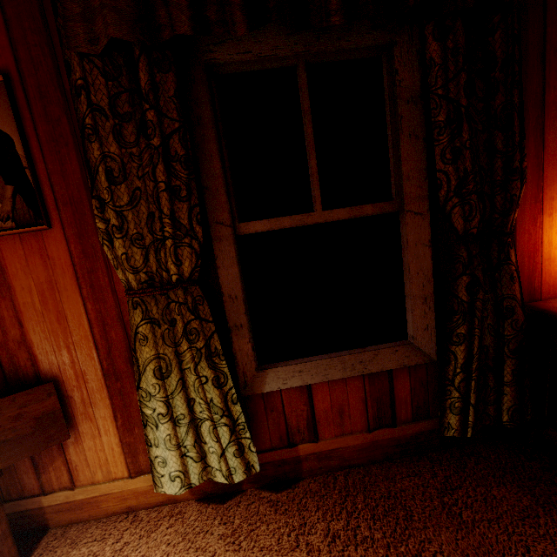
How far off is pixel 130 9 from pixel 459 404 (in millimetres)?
2188

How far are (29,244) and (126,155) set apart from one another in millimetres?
656

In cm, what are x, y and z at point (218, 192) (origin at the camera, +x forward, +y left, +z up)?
(129, 28, 40)

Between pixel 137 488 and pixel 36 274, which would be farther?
pixel 137 488

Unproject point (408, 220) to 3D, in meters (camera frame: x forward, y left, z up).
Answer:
(1.39, -0.65, 0.29)

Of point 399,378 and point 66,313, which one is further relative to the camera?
point 399,378

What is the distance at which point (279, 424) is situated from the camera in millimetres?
1534

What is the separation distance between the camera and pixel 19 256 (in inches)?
50.6

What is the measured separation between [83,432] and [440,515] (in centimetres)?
181

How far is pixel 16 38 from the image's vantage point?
1148mm

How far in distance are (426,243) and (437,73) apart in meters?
0.72

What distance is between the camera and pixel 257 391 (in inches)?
56.7

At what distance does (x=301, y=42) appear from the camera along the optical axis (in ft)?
3.99

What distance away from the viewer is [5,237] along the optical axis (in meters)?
1.27

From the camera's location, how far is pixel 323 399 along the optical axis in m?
1.53

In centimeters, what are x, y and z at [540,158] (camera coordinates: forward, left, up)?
(141, -133, 61)

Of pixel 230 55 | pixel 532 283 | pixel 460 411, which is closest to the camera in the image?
pixel 230 55

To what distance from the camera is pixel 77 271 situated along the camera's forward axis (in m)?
1.32

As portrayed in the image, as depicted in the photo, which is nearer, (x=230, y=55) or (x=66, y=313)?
(x=230, y=55)

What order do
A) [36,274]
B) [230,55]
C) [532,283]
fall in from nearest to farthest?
[230,55]
[36,274]
[532,283]

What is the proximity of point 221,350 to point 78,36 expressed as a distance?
4.30 ft

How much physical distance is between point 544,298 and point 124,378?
229 cm

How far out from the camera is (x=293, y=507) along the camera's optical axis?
56.7 inches
